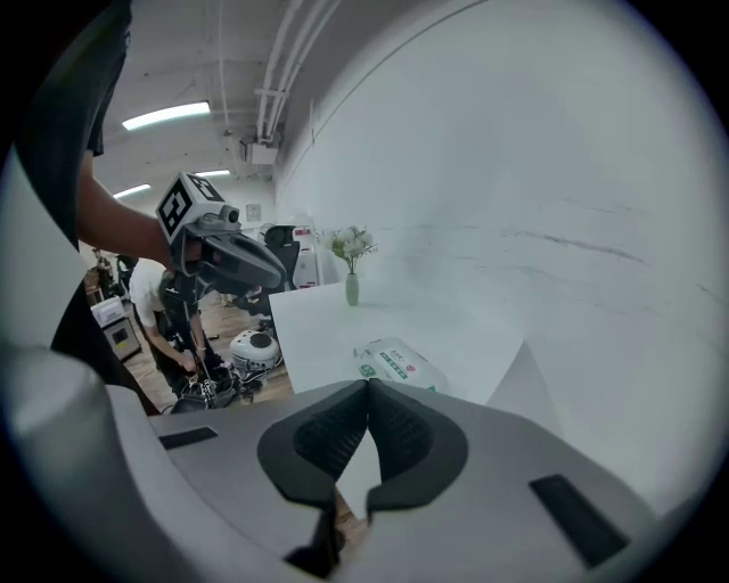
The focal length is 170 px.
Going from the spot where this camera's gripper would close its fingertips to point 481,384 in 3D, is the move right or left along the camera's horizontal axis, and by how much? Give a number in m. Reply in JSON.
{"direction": "right", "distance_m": 0.266}

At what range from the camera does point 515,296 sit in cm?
46.6

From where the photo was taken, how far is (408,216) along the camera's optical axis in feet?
2.622

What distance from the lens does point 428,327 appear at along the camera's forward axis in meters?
0.563

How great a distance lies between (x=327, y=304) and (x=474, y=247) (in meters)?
0.649

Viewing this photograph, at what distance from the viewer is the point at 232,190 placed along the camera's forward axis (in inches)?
165.44

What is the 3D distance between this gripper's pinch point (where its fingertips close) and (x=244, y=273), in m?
0.177

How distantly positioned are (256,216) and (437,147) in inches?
234.70

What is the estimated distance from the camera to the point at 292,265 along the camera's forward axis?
5.962ft

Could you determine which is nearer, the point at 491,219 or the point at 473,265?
the point at 491,219

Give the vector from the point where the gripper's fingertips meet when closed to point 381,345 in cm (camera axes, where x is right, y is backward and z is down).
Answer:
(4.3, -29.5, 7.5)

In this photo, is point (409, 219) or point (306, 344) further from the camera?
point (409, 219)

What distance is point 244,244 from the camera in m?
0.217

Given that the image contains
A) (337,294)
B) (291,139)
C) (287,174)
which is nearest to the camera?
(337,294)

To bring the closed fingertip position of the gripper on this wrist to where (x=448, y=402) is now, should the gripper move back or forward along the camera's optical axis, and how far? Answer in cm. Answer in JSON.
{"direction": "back", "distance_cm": 3.0}

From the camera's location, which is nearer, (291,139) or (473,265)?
(473,265)

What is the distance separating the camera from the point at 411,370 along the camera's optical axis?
0.319 metres

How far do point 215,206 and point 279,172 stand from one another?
16.727 ft

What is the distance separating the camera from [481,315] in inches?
22.73

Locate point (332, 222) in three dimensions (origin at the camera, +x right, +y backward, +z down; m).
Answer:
(-0.324, -1.569, -0.667)

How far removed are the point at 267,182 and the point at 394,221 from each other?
19.792 ft

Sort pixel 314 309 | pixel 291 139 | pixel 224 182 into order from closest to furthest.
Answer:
1. pixel 314 309
2. pixel 291 139
3. pixel 224 182

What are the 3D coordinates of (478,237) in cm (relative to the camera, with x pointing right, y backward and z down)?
(40.4, -53.8, -19.6)

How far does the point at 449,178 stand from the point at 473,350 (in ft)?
2.088

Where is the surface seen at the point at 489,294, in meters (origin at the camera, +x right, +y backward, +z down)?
(0.440, -0.541, 0.007)

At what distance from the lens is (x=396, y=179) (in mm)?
806

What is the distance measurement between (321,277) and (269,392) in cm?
143.6
